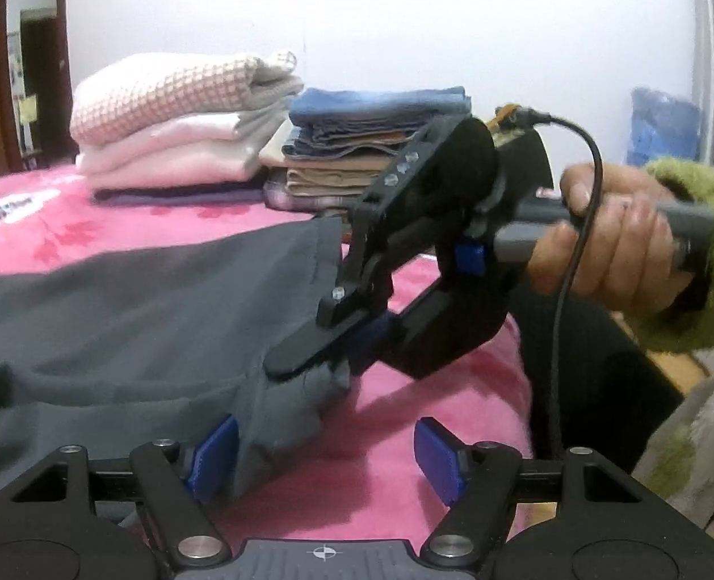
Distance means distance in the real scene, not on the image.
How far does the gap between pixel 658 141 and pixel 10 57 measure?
3048 mm

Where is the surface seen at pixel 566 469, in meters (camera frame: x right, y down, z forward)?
(0.048, 0.039, 0.080)

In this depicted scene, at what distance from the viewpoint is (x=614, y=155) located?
47.70 inches

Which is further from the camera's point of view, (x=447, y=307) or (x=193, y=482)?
(x=447, y=307)

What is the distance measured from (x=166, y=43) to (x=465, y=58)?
43.55 inches

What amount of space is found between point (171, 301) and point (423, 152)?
19.1 centimetres

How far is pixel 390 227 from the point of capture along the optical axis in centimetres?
16.3

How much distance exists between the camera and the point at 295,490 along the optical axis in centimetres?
15.7

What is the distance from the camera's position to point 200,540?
0.187 ft

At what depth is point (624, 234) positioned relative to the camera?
0.157 metres

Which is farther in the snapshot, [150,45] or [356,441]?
[150,45]

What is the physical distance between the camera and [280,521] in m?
0.145

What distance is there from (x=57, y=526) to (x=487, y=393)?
0.677 feet

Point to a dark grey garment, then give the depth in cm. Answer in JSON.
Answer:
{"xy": [109, 314], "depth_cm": 25.0}

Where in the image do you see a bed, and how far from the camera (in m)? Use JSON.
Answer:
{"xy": [439, 405], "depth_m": 0.204}

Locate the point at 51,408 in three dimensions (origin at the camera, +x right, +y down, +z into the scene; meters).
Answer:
(-0.147, 0.055, 0.157)

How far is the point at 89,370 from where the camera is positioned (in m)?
0.199

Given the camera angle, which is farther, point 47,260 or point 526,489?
point 47,260

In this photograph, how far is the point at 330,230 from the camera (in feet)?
1.020
